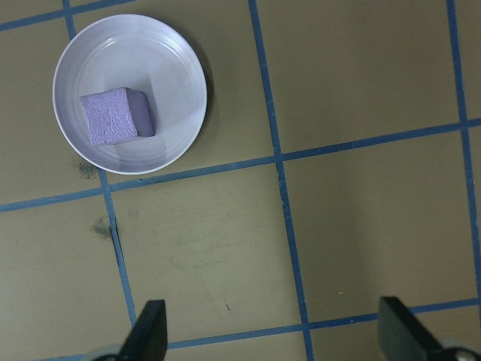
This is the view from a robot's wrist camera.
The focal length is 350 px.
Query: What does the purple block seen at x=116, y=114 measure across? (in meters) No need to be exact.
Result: 0.08m
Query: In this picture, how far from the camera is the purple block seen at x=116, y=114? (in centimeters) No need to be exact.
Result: 40cm
